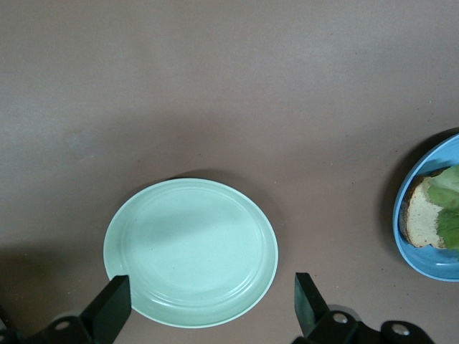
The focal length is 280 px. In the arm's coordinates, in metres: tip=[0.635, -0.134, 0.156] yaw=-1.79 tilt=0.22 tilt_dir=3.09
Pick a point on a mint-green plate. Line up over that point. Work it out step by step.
Mint-green plate: pixel (191, 251)
Spot straight below the gripper: (216, 190)
Gap right in the image ≈ -0.033 m
Gap up in the image ≈ -0.081 m
Image right, in the arm's axes = (cos(yaw), sin(yaw)) = (cos(-1.79), sin(-1.79)) = (-0.217, -0.976)
Image up, in the arm's axes = (-sin(yaw), cos(yaw)) = (0.976, -0.217)
Move = gap right · image right + gap up · image up = -0.033 · (-0.217, -0.976) + (-0.081) · (0.976, -0.217) = (-0.072, 0.050) m
Goal = tip + move = (0.635, -0.134) + (-0.072, 0.050) = (0.563, -0.084) m
Length of the move = √((-0.072)² + 0.050²) = 0.088 m
Already lined up (within 0.02 m)? 0.088 ≥ 0.02, so no
